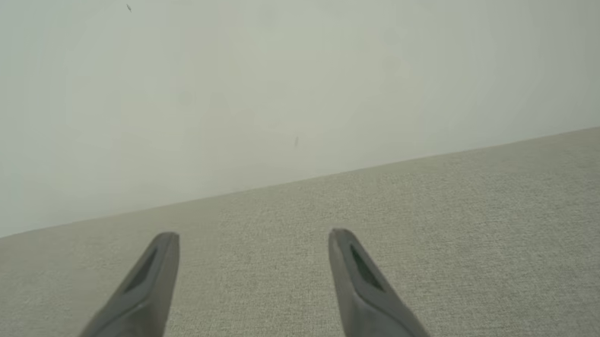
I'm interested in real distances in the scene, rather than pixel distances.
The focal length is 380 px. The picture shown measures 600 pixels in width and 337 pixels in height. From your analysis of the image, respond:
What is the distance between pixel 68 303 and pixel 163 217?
15.6cm

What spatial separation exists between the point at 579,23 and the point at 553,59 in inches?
1.89

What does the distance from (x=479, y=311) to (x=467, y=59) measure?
43.0 cm

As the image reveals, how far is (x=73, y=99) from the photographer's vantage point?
0.63 m

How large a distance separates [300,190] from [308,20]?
261 mm

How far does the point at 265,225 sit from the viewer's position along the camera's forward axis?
0.36 m

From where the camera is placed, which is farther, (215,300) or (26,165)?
(26,165)

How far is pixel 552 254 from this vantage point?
24.1cm

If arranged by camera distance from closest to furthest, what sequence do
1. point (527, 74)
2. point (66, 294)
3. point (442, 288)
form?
point (442, 288) < point (66, 294) < point (527, 74)

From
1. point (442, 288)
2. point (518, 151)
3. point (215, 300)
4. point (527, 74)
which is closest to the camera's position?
point (442, 288)

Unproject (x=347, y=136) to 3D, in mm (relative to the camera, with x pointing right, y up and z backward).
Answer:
(74, 49, -608)

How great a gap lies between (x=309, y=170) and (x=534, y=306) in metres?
0.45

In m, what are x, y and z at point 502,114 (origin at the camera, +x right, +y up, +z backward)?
(0.289, 0.074, -0.574)

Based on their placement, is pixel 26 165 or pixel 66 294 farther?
pixel 26 165

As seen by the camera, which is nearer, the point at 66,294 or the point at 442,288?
the point at 442,288

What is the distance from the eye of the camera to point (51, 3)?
577mm

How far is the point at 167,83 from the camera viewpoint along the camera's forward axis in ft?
1.98

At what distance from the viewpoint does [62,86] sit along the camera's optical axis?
62.2cm

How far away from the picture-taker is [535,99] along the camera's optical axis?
562mm

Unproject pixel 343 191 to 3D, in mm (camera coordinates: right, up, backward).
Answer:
(46, -25, -400)

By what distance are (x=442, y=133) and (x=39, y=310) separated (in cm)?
56.5

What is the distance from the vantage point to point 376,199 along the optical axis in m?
0.36

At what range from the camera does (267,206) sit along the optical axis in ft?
1.33
